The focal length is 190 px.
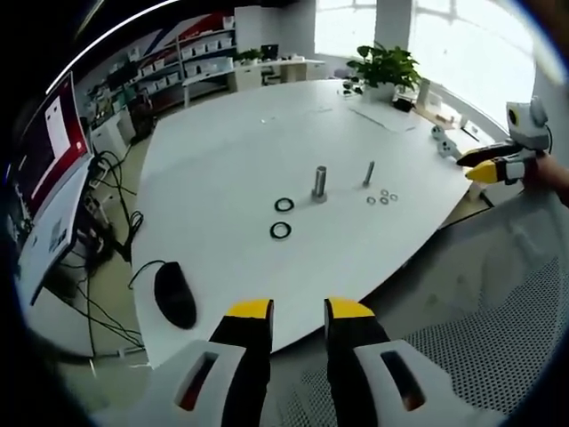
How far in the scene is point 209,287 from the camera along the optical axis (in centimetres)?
24.9

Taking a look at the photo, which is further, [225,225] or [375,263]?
[225,225]

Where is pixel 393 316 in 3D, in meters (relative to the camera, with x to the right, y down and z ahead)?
(0.143, 0.146, 0.221)

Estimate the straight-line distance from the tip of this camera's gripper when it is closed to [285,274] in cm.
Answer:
14.6

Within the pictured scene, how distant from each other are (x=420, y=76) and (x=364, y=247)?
1.104 meters

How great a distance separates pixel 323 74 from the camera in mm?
2847

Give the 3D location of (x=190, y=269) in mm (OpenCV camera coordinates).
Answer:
(-173, 88, 266)

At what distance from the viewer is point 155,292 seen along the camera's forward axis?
211 millimetres

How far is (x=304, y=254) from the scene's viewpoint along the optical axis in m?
0.285

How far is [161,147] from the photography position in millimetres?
541

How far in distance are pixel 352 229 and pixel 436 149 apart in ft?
1.784

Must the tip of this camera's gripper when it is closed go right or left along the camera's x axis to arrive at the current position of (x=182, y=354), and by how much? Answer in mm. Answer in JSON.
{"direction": "left", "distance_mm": 39}

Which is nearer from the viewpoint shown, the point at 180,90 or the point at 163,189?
the point at 163,189

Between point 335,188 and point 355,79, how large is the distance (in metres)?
0.799

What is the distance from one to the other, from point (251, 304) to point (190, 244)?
25.8 centimetres

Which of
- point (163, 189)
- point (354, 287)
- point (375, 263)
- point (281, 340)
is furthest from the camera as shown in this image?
point (163, 189)

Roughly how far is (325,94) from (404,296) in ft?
3.161

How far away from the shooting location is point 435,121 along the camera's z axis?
0.741 metres

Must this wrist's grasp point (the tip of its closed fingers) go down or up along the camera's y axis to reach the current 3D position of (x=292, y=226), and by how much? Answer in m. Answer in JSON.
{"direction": "up", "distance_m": 0.034}

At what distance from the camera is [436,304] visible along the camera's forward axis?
21.7cm

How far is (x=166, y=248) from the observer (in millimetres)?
287

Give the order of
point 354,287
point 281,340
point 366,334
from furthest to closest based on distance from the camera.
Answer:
point 354,287, point 281,340, point 366,334

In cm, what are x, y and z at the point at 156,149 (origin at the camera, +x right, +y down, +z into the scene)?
(-52.7, -25.5, 53.5)

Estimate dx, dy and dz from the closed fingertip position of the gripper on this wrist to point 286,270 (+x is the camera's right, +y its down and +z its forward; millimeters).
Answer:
(-11, 30, 145)

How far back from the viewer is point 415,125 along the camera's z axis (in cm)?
64.3

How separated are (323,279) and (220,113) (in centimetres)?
78.8

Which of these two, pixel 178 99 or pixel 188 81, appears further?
pixel 178 99
